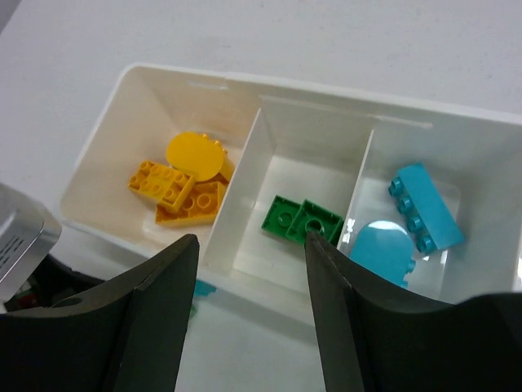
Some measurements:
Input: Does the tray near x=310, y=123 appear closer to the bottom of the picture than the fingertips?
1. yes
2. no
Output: 2.
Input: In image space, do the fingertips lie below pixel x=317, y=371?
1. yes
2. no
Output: 2.
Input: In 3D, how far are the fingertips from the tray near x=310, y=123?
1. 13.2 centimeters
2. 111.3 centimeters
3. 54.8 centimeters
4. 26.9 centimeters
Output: 1.
